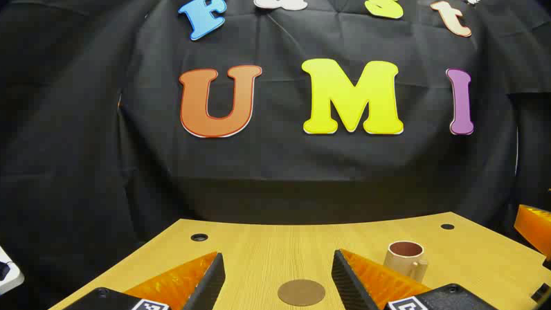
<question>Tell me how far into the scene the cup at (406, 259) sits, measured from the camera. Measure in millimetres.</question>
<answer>287 millimetres</answer>
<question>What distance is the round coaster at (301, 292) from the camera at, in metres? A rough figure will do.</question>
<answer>0.34 metres</answer>
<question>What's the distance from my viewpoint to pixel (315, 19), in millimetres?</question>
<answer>691 millimetres</answer>
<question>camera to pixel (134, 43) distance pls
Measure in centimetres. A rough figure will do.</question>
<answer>65 centimetres</answer>
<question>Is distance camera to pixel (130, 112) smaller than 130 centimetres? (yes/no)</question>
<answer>Yes</answer>
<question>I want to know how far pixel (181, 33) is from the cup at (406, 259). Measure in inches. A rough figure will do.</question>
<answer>41 inches</answer>
